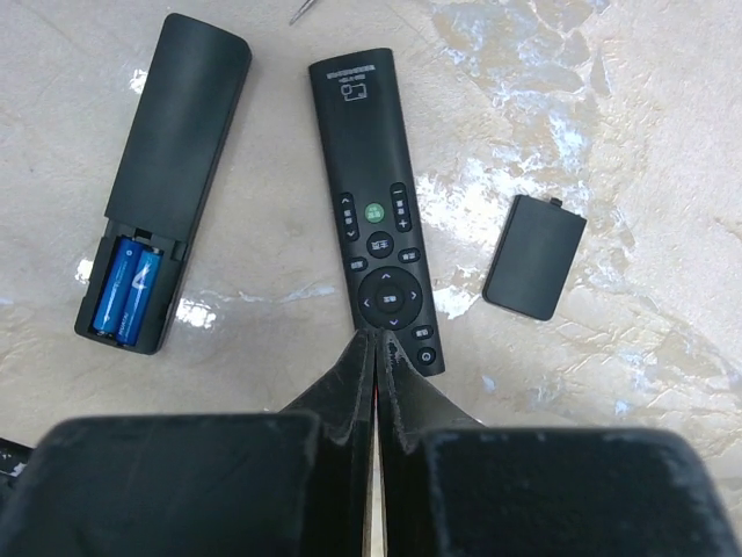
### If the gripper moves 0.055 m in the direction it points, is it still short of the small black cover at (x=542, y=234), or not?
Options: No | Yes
Yes

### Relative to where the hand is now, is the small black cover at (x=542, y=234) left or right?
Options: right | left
right

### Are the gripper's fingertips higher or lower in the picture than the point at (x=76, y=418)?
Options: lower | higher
higher

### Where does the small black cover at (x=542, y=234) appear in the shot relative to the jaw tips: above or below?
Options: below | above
above

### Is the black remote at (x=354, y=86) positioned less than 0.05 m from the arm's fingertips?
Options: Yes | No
No

